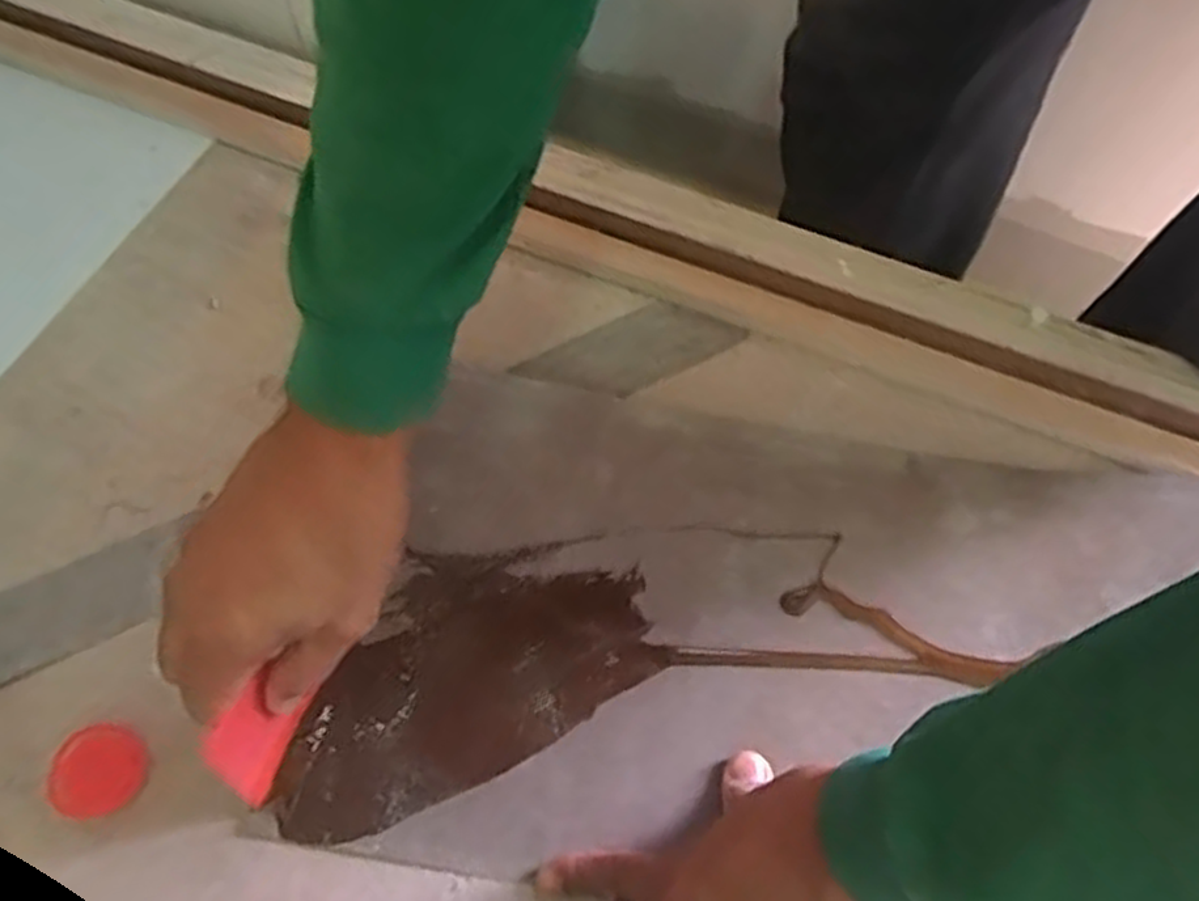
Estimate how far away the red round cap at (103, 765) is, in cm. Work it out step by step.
Opposite edges: (49, 771), (149, 771)
Physical size ≈ 4.9 cm
Size in the image = 149 - 49 = 100 px
Focal length ≈ 950 px
Depth = focal length × physical size / size in the image = 950 × 4.9 / 100 = 46.5 cm
